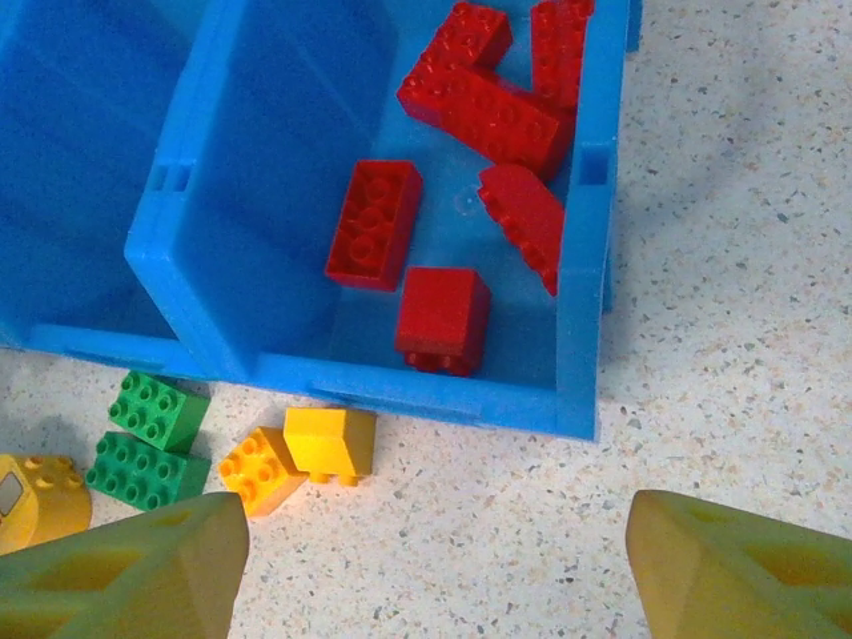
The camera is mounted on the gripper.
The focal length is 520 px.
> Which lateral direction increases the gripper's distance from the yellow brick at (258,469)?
Right
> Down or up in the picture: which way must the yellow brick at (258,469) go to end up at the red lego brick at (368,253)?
Up
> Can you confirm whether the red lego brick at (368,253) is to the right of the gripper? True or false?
False
